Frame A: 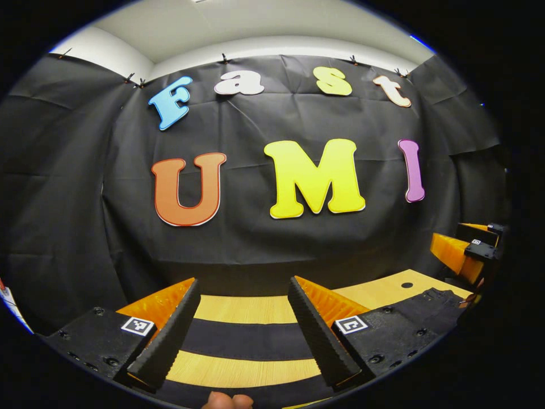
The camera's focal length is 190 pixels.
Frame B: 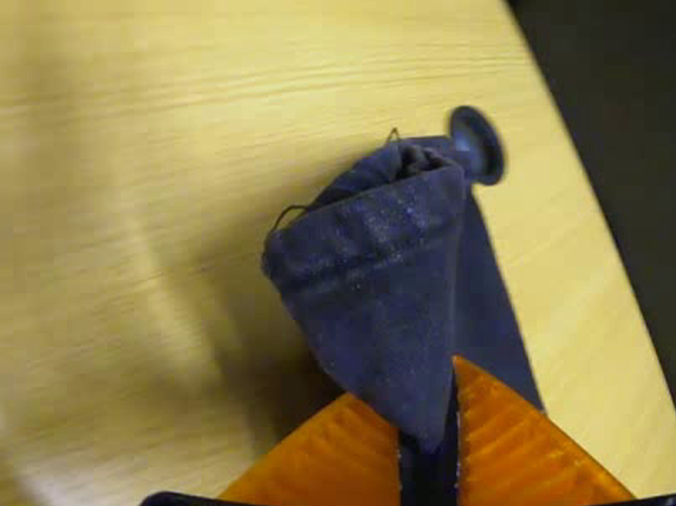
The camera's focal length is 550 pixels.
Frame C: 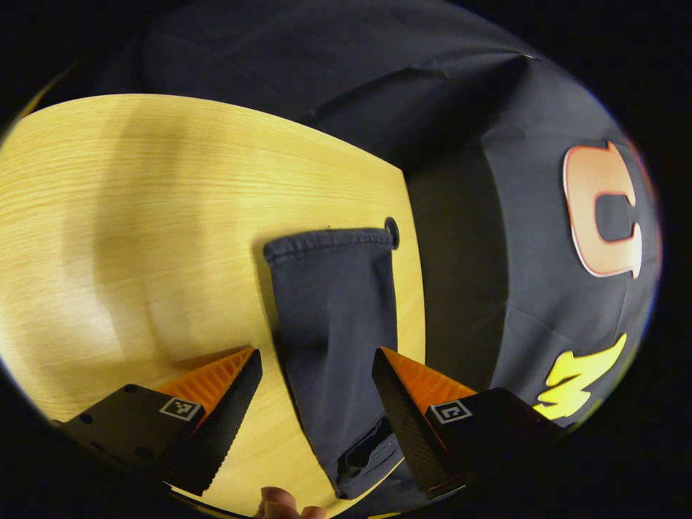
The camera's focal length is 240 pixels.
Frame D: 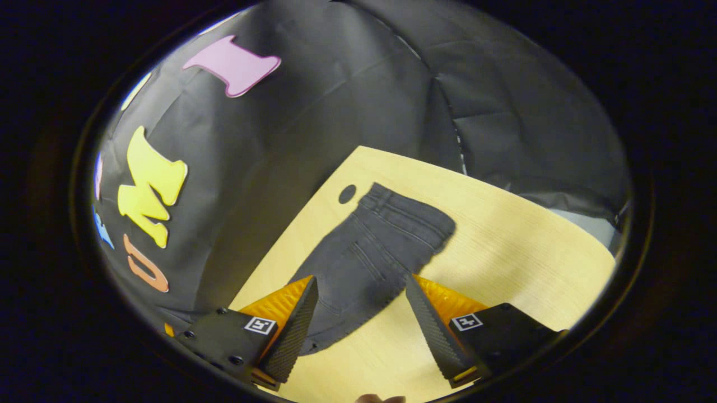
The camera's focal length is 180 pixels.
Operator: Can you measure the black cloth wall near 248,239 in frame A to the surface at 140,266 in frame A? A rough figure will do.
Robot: 19 inches
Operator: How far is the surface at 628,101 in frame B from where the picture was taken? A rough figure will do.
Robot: 13 inches
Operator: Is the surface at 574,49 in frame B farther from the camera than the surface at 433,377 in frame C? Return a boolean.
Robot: True
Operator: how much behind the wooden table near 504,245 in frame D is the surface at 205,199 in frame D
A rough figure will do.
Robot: 9 inches
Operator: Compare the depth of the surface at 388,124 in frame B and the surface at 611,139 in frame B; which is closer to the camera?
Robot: The surface at 388,124 in frame B
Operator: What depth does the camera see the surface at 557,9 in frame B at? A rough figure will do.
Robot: 13 inches
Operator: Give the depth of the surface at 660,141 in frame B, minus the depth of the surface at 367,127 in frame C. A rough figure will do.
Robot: -3 inches
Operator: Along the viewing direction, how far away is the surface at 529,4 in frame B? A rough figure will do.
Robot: 14 inches
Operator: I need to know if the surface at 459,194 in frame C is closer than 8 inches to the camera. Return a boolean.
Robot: False
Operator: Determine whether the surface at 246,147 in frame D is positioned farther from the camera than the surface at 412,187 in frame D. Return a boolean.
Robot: True
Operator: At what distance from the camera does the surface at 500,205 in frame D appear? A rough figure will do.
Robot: 7 inches
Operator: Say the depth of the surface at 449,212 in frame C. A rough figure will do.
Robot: 14 inches
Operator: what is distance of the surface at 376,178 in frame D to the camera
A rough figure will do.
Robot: 15 inches
